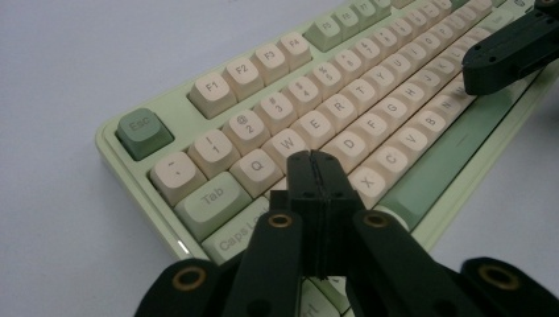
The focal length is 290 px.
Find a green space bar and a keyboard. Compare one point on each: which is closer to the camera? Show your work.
Green space bar: at (410, 198), depth ≈ 12.8 cm
Keyboard: at (346, 89), depth ≈ 15.8 cm
Comparison: 12.8 < 15.8
Answer: green space bar
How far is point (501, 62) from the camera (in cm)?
13.7
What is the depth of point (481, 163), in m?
0.150
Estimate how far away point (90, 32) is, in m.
0.209
